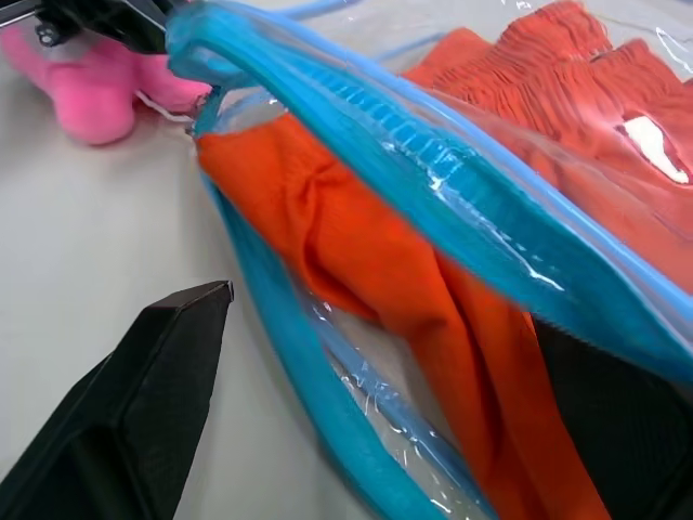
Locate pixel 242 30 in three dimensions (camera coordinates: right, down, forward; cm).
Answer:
(-2.0, -4.7, 8.7)

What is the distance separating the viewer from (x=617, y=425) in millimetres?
67

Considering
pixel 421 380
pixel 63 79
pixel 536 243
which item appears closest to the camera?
pixel 536 243

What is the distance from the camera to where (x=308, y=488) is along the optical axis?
0.377 feet

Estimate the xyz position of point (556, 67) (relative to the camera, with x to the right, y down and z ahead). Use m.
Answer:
(0.092, -0.082, 0.183)

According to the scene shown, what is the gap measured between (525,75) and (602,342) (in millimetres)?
149

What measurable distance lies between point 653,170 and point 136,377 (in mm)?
178

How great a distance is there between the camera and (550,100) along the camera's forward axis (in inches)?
6.88

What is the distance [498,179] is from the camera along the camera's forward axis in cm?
6.9

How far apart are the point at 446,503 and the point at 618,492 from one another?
50 mm

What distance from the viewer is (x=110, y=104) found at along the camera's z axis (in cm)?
18.3

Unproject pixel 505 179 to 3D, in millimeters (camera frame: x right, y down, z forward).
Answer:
(26, -13, 69)

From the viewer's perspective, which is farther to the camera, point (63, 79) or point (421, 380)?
point (63, 79)

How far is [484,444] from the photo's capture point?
98 mm

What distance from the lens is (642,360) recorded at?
0.066 meters

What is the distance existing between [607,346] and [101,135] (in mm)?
206

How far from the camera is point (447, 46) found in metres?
0.210

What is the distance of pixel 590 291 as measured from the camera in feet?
0.220

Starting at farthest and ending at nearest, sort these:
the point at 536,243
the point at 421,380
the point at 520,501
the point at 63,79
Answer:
the point at 63,79 > the point at 421,380 > the point at 520,501 > the point at 536,243

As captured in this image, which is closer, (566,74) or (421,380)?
(421,380)

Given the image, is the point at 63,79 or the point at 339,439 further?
the point at 63,79

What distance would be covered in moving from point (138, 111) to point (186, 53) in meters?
0.136

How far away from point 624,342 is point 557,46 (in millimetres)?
169
